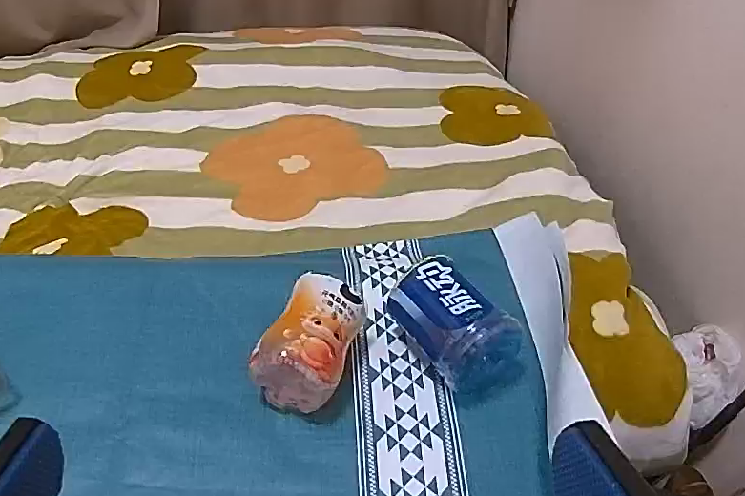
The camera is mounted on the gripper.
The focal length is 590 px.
If I want to set a napkin beside the orange cartoon cup @ column 306, row 341 on the side away from the blue cup @ column 454, row 321, which side of the orange cartoon cup @ column 306, row 341 is that in the image, right or left?
1. left 2. right
1
In a frame centered on the orange cartoon cup @ column 306, row 341 with image x pointing right, is the x coordinate of the blue cup @ column 454, row 321 positive or negative?
1. positive 2. negative
1
